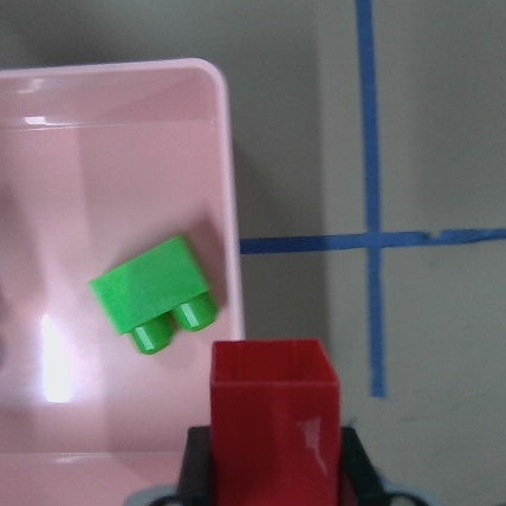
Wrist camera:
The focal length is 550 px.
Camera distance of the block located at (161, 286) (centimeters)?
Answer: 32.4 centimeters
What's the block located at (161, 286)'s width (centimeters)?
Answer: 6.2 centimeters
